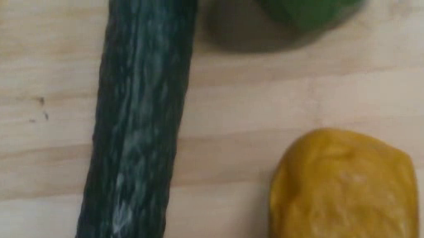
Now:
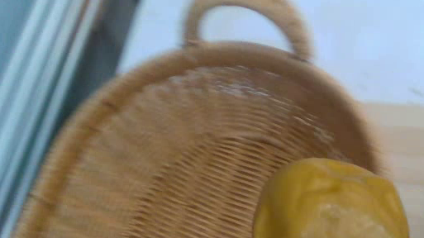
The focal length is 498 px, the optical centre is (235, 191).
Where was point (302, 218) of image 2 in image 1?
moved
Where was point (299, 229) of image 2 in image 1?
moved
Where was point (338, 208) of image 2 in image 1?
moved
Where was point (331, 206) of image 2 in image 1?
moved
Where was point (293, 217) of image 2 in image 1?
moved
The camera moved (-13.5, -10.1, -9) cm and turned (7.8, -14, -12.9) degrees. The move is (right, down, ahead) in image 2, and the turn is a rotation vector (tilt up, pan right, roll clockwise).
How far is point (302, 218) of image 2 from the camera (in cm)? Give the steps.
Same point in image 1: it moved, so can't triangulate
Depth by eye: about 14.8 cm
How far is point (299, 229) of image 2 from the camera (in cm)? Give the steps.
Same point in image 1: it moved, so can't triangulate
Depth by eye: about 14.6 cm
